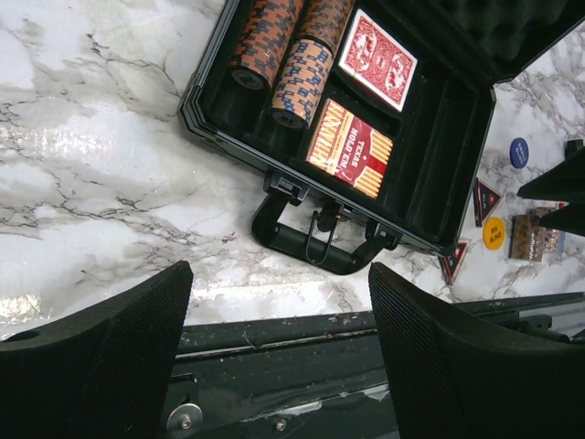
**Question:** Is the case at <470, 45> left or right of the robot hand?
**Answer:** right

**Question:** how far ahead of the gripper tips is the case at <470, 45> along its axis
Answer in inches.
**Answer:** about 12.2 inches

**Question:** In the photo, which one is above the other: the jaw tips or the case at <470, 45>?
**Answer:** the case at <470, 45>

